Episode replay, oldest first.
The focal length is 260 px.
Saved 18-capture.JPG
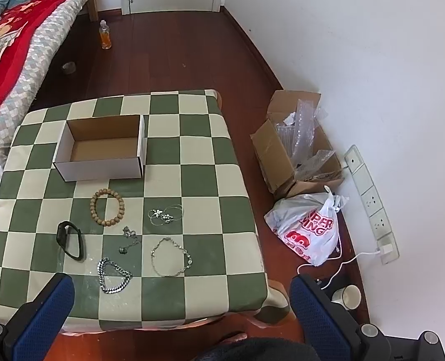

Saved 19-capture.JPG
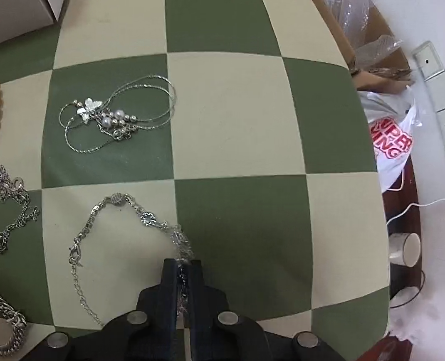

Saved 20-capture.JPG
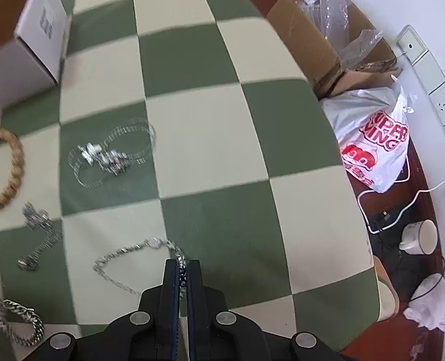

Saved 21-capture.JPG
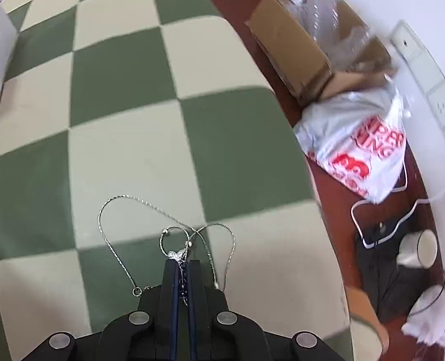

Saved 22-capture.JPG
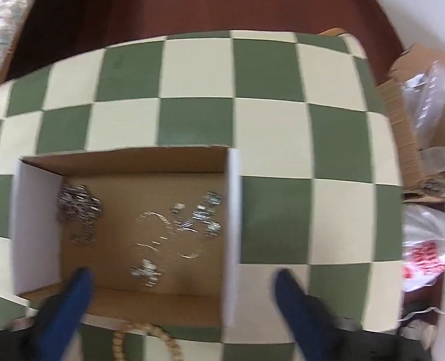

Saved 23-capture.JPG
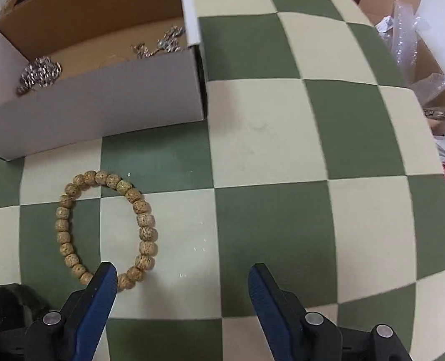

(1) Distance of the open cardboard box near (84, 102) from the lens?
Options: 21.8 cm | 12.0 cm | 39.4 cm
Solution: 12.0 cm
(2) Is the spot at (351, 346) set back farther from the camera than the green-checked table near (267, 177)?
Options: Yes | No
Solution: No
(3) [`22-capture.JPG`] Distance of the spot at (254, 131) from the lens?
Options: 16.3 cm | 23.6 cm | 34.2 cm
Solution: 23.6 cm
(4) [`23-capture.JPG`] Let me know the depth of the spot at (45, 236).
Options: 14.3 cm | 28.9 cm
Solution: 14.3 cm
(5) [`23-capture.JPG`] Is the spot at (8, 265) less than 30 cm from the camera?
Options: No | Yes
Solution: Yes
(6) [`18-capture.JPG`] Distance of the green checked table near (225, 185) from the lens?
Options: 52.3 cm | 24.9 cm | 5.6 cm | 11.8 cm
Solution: 52.3 cm
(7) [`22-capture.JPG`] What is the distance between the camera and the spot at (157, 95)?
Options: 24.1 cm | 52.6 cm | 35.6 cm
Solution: 24.1 cm
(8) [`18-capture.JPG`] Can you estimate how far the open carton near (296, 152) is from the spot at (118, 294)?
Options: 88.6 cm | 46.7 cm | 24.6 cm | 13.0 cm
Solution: 88.6 cm
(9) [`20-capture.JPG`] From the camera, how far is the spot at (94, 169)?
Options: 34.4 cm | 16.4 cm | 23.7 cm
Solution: 16.4 cm
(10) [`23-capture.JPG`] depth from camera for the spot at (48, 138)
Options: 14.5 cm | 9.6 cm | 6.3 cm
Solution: 14.5 cm
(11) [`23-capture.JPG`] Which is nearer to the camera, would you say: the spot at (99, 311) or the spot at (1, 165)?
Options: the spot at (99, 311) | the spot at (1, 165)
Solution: the spot at (99, 311)
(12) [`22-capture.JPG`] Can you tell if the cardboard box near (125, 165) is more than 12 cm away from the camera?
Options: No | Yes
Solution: Yes
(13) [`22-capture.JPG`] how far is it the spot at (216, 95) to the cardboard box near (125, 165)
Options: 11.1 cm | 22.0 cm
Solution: 11.1 cm
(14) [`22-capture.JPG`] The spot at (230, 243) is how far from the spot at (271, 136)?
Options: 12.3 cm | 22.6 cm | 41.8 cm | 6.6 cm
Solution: 12.3 cm
